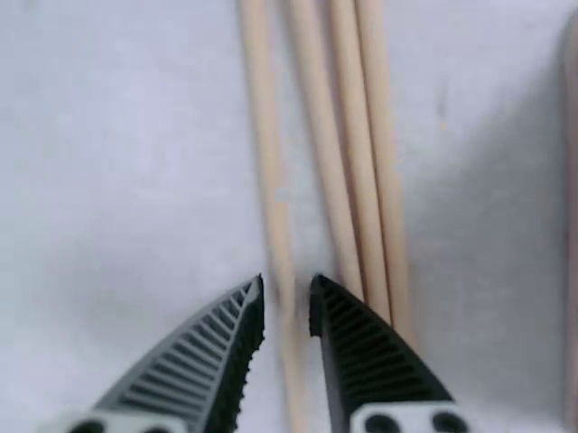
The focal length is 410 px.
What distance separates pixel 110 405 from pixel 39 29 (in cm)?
10.6

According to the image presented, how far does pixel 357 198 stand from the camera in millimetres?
129

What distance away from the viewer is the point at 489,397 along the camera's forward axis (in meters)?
0.147

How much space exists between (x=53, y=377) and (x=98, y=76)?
0.113m

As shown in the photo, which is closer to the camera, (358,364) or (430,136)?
(358,364)

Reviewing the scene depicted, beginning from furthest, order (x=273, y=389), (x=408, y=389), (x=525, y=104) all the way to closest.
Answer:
(x=273, y=389) → (x=525, y=104) → (x=408, y=389)

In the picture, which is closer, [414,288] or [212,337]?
[212,337]

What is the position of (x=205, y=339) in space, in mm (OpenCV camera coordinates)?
(-21, 30, 100)

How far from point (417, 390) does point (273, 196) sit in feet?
0.230

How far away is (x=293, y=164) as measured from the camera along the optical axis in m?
0.129

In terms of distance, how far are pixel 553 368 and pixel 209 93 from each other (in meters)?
0.148

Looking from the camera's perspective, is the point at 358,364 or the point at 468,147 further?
the point at 468,147

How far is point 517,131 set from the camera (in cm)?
12.1

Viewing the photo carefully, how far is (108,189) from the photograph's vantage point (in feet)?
0.436

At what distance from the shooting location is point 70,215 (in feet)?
0.446

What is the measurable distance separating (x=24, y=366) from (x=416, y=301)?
0.480ft

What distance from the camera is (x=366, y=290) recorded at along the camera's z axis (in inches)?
5.50

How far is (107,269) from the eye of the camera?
14.2 centimetres

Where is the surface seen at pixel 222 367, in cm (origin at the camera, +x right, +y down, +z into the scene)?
(-1.5, 3.4, 9.2)

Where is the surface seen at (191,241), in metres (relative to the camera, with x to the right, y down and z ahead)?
(-0.033, 0.008, 0.138)

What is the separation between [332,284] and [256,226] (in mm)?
32

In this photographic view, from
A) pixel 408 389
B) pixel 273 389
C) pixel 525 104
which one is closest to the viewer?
pixel 408 389

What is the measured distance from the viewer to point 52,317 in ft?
0.484
